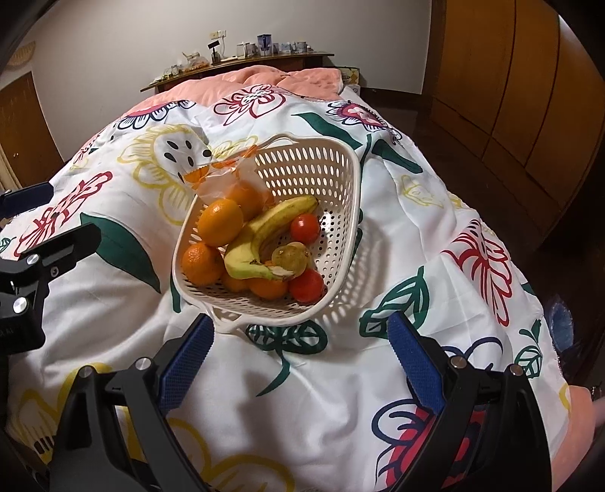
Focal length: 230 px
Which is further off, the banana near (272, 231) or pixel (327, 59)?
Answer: Pixel (327, 59), it's more distant.
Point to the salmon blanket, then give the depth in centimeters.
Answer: (272, 78), 78.5cm
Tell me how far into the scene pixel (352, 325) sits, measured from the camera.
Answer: Maybe 15.4cm.
